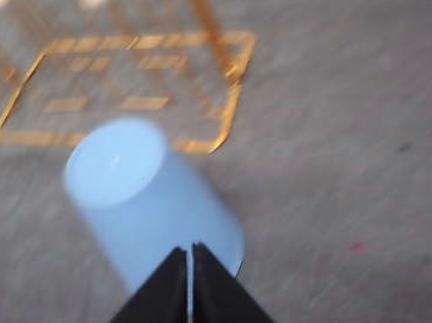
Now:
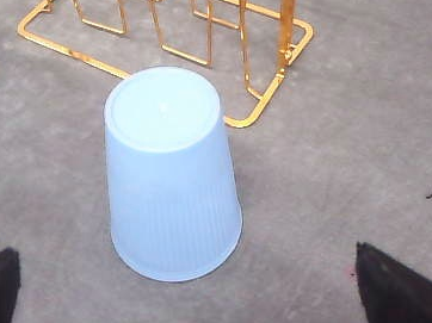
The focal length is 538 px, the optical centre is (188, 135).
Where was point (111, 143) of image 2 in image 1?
[83, 207]
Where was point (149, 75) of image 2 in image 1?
[101, 134]
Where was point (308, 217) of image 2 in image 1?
[299, 207]
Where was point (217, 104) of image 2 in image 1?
[161, 139]
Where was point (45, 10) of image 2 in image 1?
[14, 109]
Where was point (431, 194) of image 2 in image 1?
[405, 146]
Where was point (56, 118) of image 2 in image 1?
[51, 201]
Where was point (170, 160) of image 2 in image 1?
[139, 201]
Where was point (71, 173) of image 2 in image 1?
[77, 245]
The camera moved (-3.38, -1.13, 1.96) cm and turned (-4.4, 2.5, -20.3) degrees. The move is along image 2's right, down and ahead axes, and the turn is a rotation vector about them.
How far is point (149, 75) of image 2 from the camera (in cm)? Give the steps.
In image 1: (101, 134)
Lens distortion: small
With the camera's turn undone = (101, 134) rotated by (4.4, -2.5, 20.3) degrees = (90, 59)
Shift in x = 90 − 149 = -59 px
Pixels from centre = 90 − 188 = -98 px
Depth = (focal length × move right − pixels from centre × move ahead) ÷ shift = (538 × (-3.38) − (-98) × 1.96) ÷ (-59) = (-1818.44 − (-192.08)) ÷ (-59) = -1626.36 ÷ (-59) = 27.6 cm
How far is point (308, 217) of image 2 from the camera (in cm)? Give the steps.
In image 1: (299, 207)
Lens distortion: small
With the camera's turn undone = (299, 207) rotated by (4.4, -2.5, 20.3) degrees = (250, 195)
Shift in x = 250 − 308 = -58 px
Pixels from centre = 250 − 188 = 62 px
Depth = (focal length × move right − pixels from centre × move ahead) ÷ shift = (538 × (-3.38) − 62 × 1.96) ÷ (-58) = (-1818.44 − 121.52) ÷ (-58) = -1939.96 ÷ (-58) = 33.4 cm
